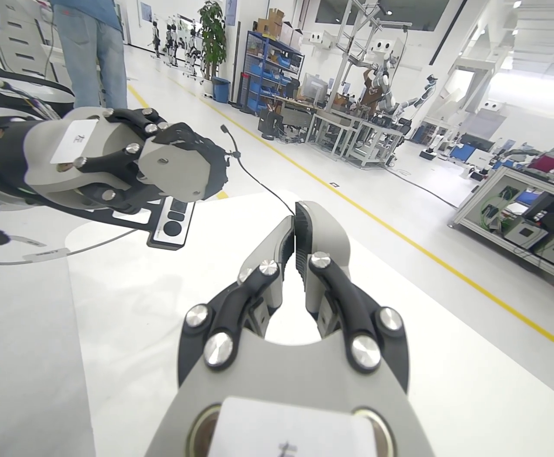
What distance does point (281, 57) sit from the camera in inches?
172.49

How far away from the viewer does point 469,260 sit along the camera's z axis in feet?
6.813

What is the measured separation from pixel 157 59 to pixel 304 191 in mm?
6427

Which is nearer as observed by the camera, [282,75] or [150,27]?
[282,75]

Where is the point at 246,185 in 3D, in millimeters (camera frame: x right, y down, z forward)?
(-496, -306, 2063)

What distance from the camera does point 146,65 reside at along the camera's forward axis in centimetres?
493.8

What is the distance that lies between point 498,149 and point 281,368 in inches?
274.61

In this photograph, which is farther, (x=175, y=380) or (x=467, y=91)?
(x=467, y=91)

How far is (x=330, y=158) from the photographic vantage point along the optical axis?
381.4 cm

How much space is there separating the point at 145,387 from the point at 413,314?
495mm

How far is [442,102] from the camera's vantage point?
4.940 m

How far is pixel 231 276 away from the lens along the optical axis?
0.379 metres

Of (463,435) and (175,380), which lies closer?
(175,380)

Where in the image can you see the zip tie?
(259, 181)

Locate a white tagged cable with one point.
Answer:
(44, 254)

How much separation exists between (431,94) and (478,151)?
2502 millimetres

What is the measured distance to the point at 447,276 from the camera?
1760 mm

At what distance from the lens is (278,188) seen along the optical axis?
221.5cm

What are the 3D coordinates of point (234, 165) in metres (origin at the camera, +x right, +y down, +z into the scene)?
(-0.723, -0.595, 2.359)
